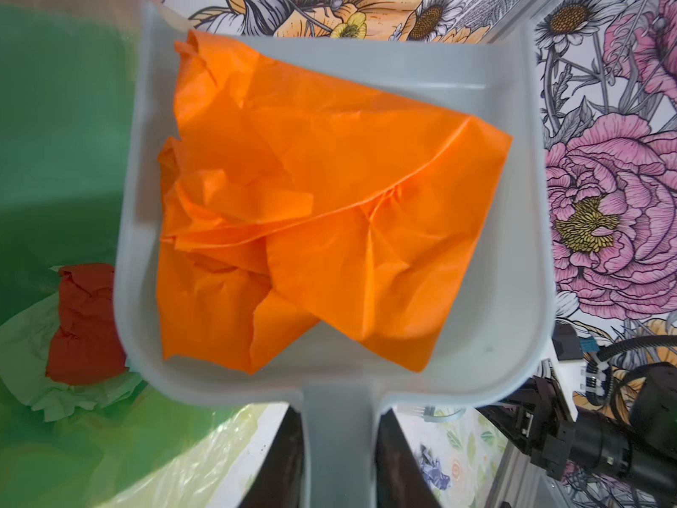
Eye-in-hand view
- By what amount is pixel column 659, row 86 deeper than pixel column 308, row 121?
[1] 0.360 metres [2] 0.152 metres [3] 0.234 metres
- [1]
